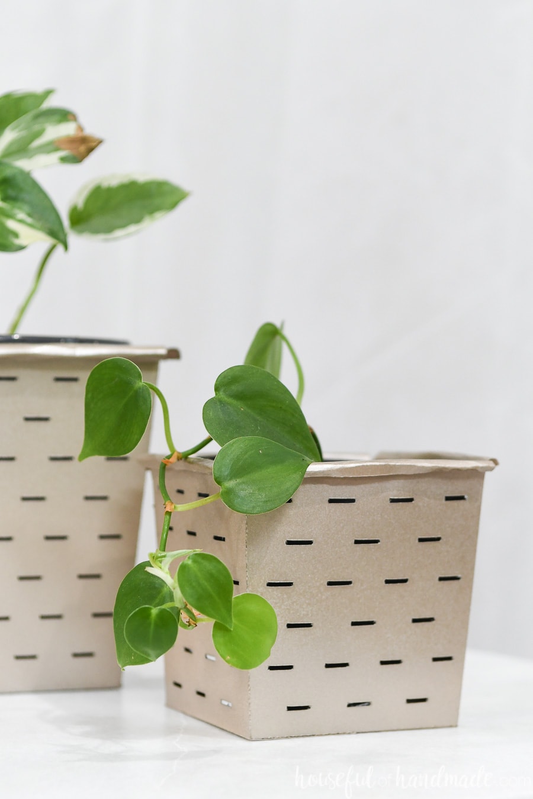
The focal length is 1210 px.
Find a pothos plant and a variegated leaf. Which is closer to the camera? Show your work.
Pothos plant: at (244, 488), depth ≈ 53.3 cm
Variegated leaf: at (121, 205), depth ≈ 67.5 cm
Comparison: 53.3 < 67.5
Closer to the camera: pothos plant
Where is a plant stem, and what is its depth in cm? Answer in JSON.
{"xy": [32, 289], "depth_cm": 69.6}
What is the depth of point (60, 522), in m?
0.64
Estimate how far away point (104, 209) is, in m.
0.68
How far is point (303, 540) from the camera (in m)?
0.56
